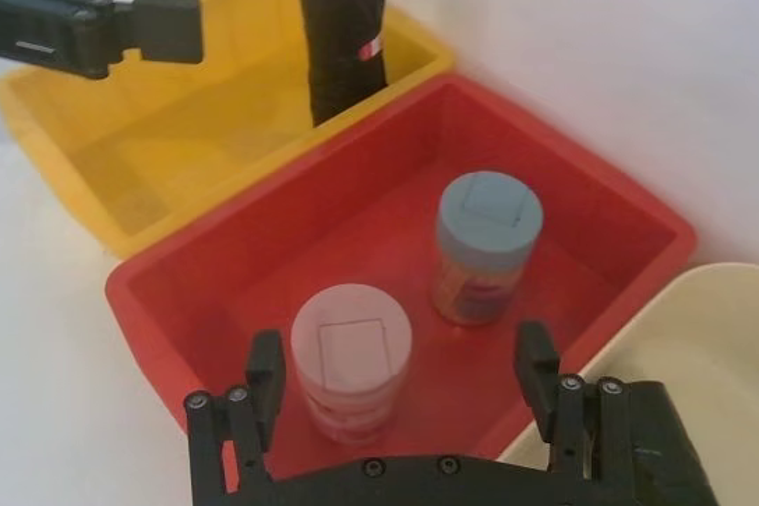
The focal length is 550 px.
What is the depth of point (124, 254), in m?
0.262
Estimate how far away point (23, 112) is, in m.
0.317
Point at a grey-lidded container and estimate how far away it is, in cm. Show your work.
Pixel: (491, 212)
Edges: (437, 231), (523, 265)
Span in pixels = sqrt((523 - 437)^2 + (265 - 231)^2) = 92 px
True span ≈ 4.4 cm
Depth = focal length * true span / span in pixels = 550 * 4.4 / 92 = 26.3 cm
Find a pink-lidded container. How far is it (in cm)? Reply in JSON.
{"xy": [352, 331], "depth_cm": 22.4}
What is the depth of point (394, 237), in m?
0.350
